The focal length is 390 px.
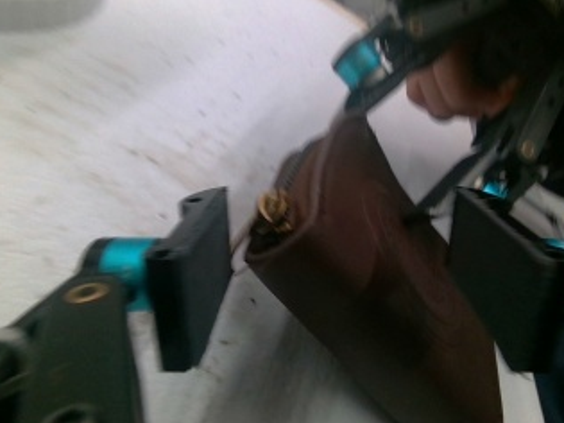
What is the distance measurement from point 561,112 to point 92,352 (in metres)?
0.182

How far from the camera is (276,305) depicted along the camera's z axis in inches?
5.46

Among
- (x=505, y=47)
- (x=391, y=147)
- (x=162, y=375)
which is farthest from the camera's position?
(x=391, y=147)

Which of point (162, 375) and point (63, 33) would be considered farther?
point (63, 33)

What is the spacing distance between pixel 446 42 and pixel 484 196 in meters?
0.077

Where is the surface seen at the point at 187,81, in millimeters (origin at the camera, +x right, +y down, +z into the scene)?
(-48, -66, 201)

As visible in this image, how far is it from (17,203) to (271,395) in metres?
0.094

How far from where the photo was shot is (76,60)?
0.568 ft

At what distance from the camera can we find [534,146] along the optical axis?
0.462 feet

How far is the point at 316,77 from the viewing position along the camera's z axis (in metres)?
0.282

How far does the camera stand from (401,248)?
118 mm

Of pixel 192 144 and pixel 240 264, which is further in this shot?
pixel 192 144

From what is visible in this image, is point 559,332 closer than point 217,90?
Yes

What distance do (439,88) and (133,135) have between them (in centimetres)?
15.4

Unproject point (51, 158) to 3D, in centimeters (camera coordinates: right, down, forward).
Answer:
(-7.7, -1.8, 13.5)

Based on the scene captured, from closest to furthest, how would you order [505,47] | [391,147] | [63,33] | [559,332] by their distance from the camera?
1. [559,332]
2. [505,47]
3. [63,33]
4. [391,147]

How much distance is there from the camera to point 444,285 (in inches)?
5.06

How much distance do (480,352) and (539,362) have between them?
0.059 m

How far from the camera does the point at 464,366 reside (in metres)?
0.109

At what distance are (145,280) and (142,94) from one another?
0.427ft

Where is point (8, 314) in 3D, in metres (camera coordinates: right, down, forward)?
(-0.067, 0.025, 0.100)

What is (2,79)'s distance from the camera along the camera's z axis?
14.7 centimetres

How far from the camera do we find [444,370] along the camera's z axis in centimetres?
10.5
